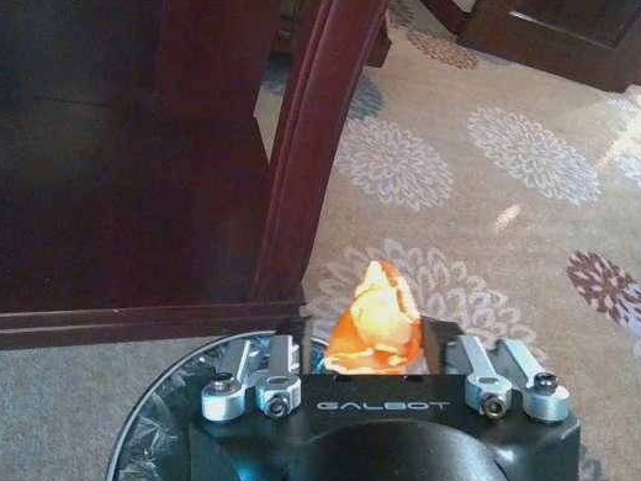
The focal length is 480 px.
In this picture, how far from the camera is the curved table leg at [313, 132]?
I'd say 525mm.
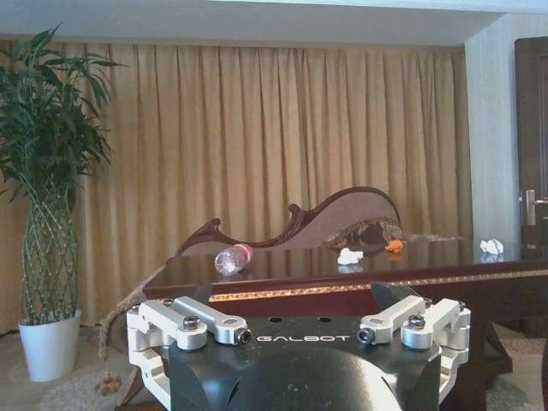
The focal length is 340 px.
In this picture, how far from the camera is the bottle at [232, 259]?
I'd say 851mm.
